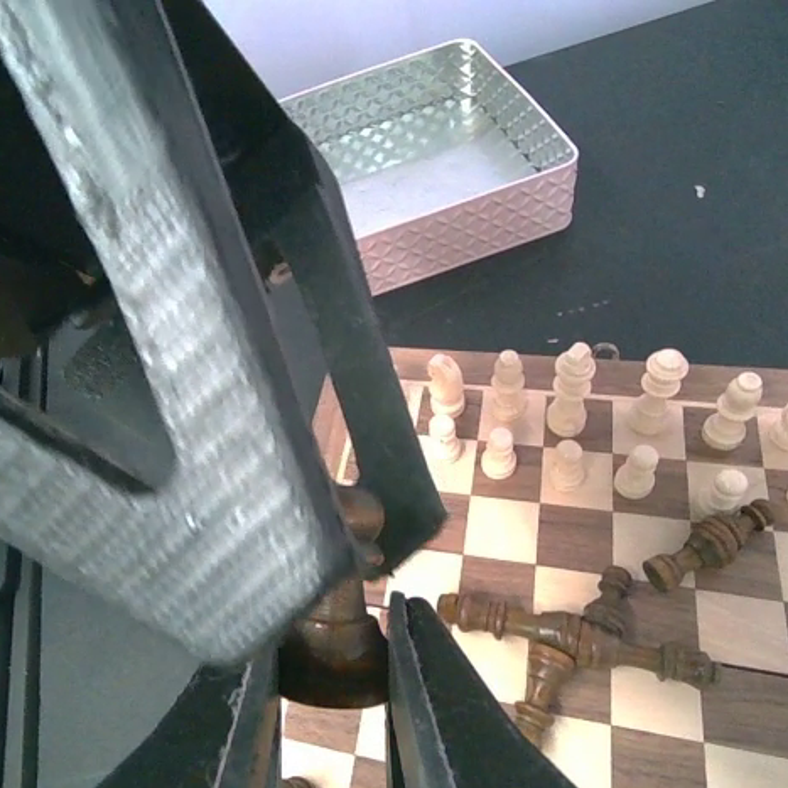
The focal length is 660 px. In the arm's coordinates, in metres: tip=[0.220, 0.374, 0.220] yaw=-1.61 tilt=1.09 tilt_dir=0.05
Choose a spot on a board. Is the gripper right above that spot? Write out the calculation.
Board: at (760, 741)
Spot straight below the gripper: (331, 636)
Gap right in the image ~ 0.123 m
Gap up in the image ~ 0.013 m, ignoring height (the point only appears below the landing spot because of the viewpoint)
Image right, in the arm's axes = (cos(yaw), sin(yaw)) = (cos(-1.61), sin(-1.61)) = (-0.039, -0.999)
Image up, in the arm's axes = (-sin(yaw), cos(yaw)) = (0.999, -0.039)
Move = gap right * image right + gap up * image up = 0.123 * (-0.039, -0.999) + 0.013 * (0.999, -0.039) = (0.008, -0.123) m
Target = tip + move = (0.220, 0.374) + (0.008, -0.123) = (0.228, 0.251) m
Distance to move = sqrt(0.008**2 + (-0.123)**2) = 0.123 m
Lined up (within 0.02 m)? 0.123 >= 0.02, so no
